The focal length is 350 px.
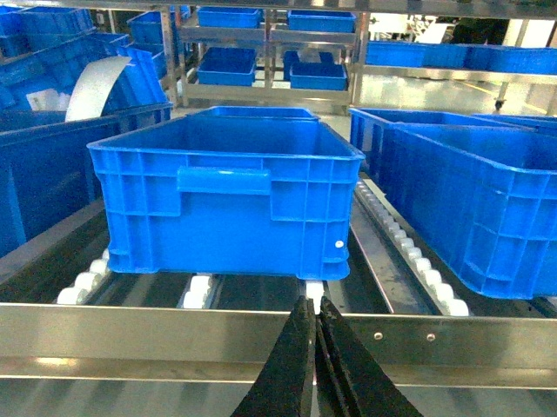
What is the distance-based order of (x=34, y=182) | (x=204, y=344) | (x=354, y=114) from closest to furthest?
(x=204, y=344) → (x=34, y=182) → (x=354, y=114)

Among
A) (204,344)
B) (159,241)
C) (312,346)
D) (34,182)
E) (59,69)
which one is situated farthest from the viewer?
(59,69)

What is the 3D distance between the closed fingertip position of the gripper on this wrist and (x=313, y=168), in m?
0.31

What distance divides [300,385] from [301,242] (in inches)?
14.46

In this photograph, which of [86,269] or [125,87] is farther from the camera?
[125,87]

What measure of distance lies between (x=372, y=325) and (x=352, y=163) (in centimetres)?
17.7

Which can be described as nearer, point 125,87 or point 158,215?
point 158,215

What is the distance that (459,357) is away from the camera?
0.38 m

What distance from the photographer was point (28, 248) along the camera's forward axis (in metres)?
0.48

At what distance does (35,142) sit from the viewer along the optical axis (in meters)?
0.50

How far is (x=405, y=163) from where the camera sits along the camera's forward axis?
0.70 meters

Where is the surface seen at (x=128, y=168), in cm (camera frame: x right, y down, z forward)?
(-17.9, -5.7, 39.9)

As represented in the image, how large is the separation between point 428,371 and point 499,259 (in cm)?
15.7

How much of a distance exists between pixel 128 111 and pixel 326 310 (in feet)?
2.94

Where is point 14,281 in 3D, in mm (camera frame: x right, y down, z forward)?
(-322, 75, 415)

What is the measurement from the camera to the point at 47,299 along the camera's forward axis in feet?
1.43

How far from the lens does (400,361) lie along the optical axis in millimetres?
383

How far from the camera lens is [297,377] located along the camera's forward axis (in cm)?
6.8

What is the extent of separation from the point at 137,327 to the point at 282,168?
0.748ft

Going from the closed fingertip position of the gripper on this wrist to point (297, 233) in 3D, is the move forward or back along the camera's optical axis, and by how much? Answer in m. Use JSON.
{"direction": "forward", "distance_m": 0.330}

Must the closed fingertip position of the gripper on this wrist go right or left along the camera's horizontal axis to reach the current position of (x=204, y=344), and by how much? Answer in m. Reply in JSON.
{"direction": "left", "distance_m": 0.094}

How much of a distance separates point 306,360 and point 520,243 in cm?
42.1

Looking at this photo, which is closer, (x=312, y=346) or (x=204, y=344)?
(x=312, y=346)

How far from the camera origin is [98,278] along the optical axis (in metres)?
0.47

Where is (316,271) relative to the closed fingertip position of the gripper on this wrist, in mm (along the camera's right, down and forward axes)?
(31, 46, 350)

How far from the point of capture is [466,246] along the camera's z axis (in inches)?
17.93

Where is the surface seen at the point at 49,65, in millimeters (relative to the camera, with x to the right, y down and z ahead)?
(-523, -340, 774)
